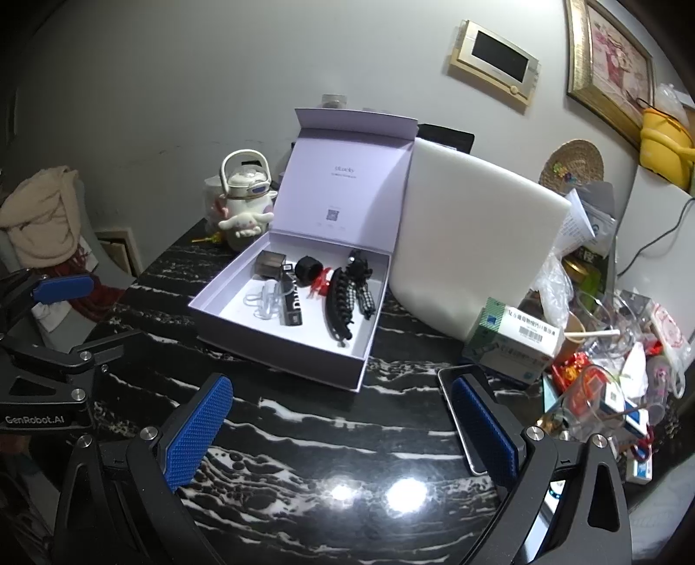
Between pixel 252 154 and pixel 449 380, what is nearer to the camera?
pixel 449 380

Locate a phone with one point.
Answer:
(460, 417)

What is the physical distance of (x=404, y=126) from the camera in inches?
15.40

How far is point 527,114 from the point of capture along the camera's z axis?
45.7 centimetres

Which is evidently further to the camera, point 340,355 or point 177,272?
point 177,272

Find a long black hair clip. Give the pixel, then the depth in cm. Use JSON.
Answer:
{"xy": [337, 304], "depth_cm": 36.7}

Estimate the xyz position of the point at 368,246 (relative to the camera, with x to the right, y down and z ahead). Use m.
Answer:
(0.042, -0.082, 0.431)

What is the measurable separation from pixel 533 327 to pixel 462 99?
0.563m

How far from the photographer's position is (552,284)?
296mm

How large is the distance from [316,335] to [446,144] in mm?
392

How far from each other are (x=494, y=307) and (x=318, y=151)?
39.8 cm

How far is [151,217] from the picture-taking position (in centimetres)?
74.2

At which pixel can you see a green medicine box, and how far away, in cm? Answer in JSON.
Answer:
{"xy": [512, 343], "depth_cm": 27.9}

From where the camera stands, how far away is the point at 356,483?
0.682ft

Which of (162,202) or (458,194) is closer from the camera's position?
(458,194)

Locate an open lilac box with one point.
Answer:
(369, 343)

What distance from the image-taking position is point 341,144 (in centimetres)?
44.0

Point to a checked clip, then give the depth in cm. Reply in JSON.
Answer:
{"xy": [362, 291], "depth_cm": 39.9}

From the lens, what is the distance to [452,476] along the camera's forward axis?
0.695 feet

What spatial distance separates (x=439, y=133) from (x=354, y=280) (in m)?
0.317

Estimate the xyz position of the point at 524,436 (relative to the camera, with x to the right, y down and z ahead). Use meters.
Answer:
(0.060, 0.046, 0.065)

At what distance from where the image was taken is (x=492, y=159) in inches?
21.88
